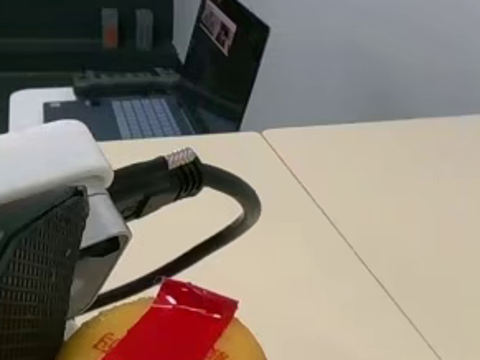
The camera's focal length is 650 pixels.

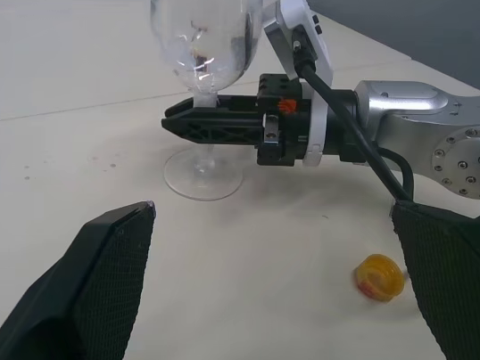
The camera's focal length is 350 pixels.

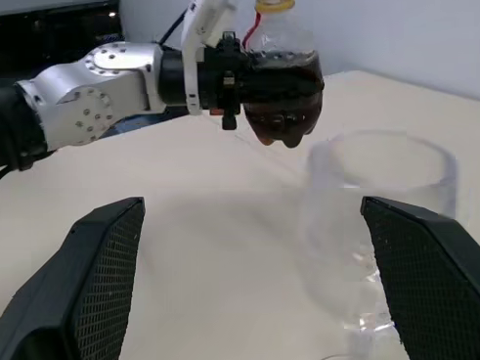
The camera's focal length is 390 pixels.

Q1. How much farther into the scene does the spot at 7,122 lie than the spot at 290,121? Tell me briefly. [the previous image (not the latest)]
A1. About 8.0 centimeters further away.

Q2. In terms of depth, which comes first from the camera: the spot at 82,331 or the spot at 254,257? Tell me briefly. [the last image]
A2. I'd say the spot at 82,331.

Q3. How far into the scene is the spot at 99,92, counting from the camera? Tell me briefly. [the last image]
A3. Its depth is about 31.6 centimeters.

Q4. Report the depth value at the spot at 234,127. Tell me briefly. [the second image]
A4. Maybe 25.4 centimeters.

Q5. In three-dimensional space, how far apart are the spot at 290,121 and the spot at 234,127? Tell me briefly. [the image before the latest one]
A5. About 4.0 centimeters.

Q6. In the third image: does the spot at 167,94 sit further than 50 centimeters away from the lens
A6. No.

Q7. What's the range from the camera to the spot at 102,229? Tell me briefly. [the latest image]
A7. Approximately 7.3 centimeters.

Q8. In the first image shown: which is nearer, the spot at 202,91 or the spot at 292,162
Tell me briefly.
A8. The spot at 292,162, it seems.

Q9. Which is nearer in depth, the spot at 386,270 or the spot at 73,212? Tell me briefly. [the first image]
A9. The spot at 73,212 is in front.

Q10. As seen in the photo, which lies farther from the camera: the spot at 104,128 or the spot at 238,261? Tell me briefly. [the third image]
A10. That would be the spot at 238,261.

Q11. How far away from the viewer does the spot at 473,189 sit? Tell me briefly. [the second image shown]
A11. The camera is 23.8 centimeters from the spot at 473,189.

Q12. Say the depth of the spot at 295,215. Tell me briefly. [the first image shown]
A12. Its depth is about 57.5 centimeters.

